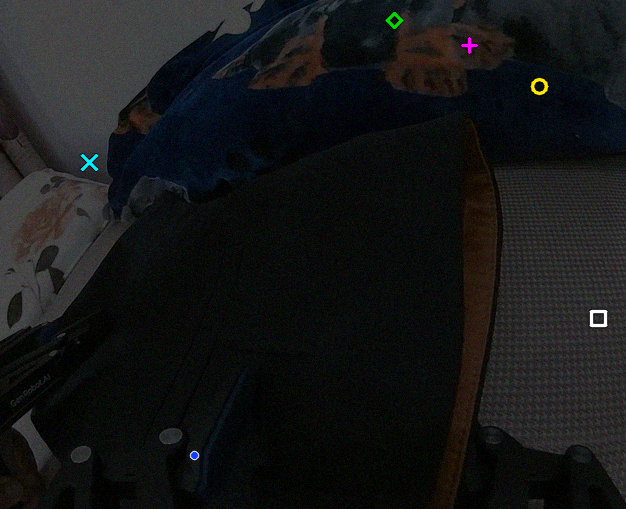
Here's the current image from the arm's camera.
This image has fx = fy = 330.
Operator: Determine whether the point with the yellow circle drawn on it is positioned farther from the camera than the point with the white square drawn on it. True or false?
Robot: true
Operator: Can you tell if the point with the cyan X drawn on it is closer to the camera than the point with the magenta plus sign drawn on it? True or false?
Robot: false
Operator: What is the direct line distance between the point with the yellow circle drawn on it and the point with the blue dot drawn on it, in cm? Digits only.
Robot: 21.2
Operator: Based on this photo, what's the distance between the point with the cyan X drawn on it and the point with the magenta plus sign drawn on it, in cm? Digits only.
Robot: 75.4
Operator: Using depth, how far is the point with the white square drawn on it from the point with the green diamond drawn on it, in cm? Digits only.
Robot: 18.9
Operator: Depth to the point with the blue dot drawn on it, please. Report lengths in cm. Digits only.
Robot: 6.7
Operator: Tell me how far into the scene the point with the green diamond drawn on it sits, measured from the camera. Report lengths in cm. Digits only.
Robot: 15.2
